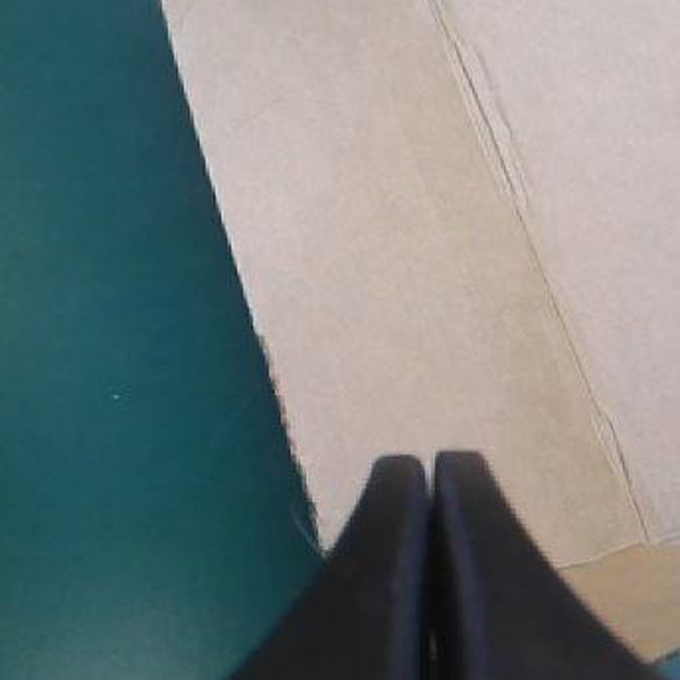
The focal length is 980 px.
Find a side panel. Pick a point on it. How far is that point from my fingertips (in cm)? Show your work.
Where the fingertips would meet: pixel (435, 526), depth ≈ 12.0 cm
Side panel: pixel (392, 240), depth ≈ 32.4 cm
Ahead = object depth - fingertip depth = 32.4 - 12.0 = 20.4 cm
Right of the fingertips ≈ -1.2 cm
Down from the fingertips ≈ -4.1 cm
Distance = √(ahead² + right² + down²) = √(20.4² + (-1.2)² + (-4.1)²) = 20.8 cm
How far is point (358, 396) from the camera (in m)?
0.308
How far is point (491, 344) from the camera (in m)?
0.310
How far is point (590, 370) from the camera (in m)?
0.306
